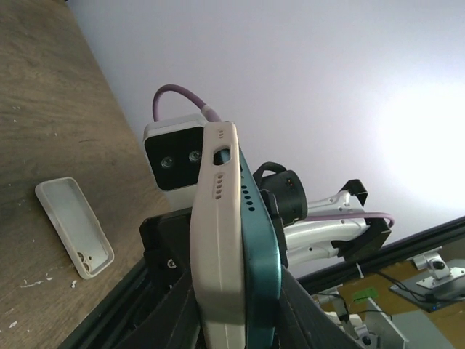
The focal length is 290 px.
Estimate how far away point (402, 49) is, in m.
0.707
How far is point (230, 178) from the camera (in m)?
0.091
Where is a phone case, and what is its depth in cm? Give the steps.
Pixel: (60, 195)
Opposite edges: (52, 180), (101, 271)
Span in pixels = √((101 - 52)² + (271 - 180)²) = 103 px
Physical span ≈ 15.4 cm
Depth = focal length × physical span / span in pixels = 290 × 15.4 / 103 = 43.4 cm
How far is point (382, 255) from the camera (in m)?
0.778
